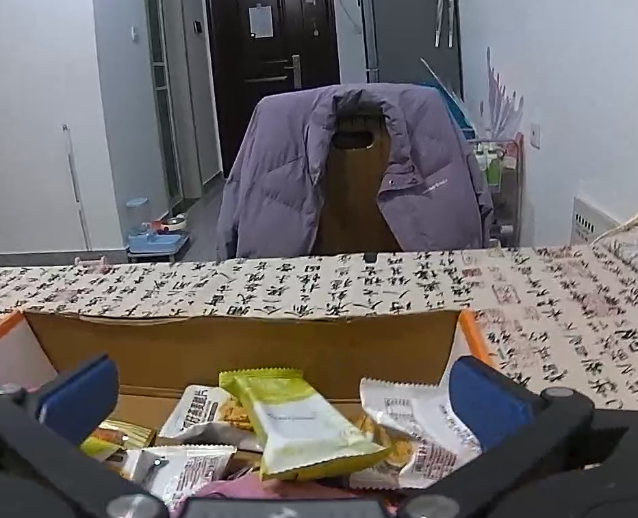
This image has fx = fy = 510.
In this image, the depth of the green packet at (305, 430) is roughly 0.22 m.
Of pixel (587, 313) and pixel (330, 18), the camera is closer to pixel (587, 313).
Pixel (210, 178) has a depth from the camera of 4.51 m.
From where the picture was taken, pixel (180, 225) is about 3.04 m away.
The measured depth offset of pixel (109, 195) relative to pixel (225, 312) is 2.16 m.
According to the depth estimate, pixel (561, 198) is 1.52 m from the camera.
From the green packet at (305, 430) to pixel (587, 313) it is 0.34 m.
